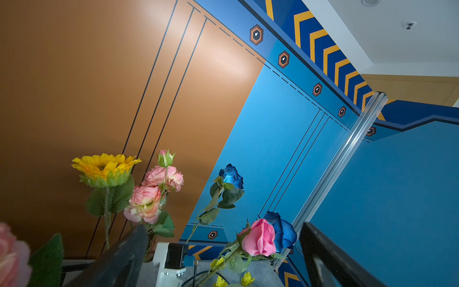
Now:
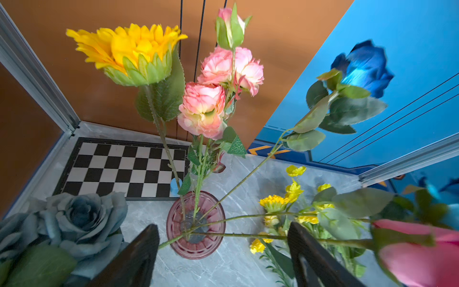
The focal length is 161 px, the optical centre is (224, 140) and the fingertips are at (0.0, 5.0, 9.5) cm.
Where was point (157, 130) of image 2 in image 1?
[105, 222]
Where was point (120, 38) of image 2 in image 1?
[111, 162]
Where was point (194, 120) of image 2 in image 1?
[138, 208]
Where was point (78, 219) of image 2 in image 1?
out of view
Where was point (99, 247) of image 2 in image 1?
out of view
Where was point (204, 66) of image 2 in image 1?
[148, 175]
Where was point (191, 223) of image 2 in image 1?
out of view
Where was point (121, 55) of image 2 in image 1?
[108, 170]
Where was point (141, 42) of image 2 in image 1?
[121, 164]
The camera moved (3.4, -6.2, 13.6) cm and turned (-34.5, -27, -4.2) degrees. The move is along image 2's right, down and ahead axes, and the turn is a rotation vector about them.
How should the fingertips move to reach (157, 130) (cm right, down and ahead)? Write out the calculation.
Match in image 1: (105, 222)
Lens distortion: small
Without the rotation = (105, 222) rotated by (34.5, 27, 4.2) degrees = (202, 108)
Parallax in x = 202 - 157 = 45 px
Pixels from centre = 202 - 224 = -22 px
Depth = (focal length * move right - pixels from centre * move ahead) / parallax = (161 * 3.4 - (-22) * 13.6) / 45 = (547.4 - (-299.2)) / 45 = 846.6 / 45 = 18.8 cm
Right of the camera = (x - centre x) * depth / focal length = (157 - 224) * 18.8 / 161 = -7.8 cm
Down from the camera = (y - centre y) * depth / focal length = (130 - 140) * 18.8 / 161 = -1.2 cm
Offset = (right, down, depth) - fingertips = (-7.8, -1.2, 18.8) - (0.0, 5.0, 9.5) = (-7.8, -6.2, 9.3) cm
If I closed now, would that point be between the fingertips? no
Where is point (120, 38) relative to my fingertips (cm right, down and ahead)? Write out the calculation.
Match in image 1: (111, 162)
Lens distortion: small
Without the rotation = (111, 162) rotated by (34.5, 27, 4.2) degrees = (199, 57)
Parallax in x = 199 - 120 = 79 px
Pixels from centre = 199 - 224 = -25 px
Depth = (focal length * move right - pixels from centre * move ahead) / parallax = (161 * 3.4 - (-25) * 13.6) / 79 = (547.4 - (-340)) / 79 = 887.4 / 79 = 11.2 cm
Right of the camera ~ -7.2 cm
Down from the camera ~ -6.7 cm
Offset = (right, down, depth) - fingertips = (-7.2, -6.7, 11.2) - (0.0, 5.0, 9.5) = (-7.2, -11.7, 1.7) cm
If I closed now, would that point be between the fingertips? no
